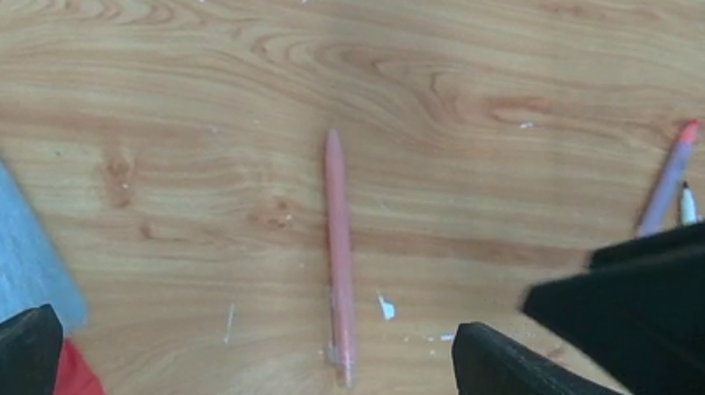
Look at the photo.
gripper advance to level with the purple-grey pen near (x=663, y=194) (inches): 9.6
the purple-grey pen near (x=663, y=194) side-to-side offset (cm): right: 27.0
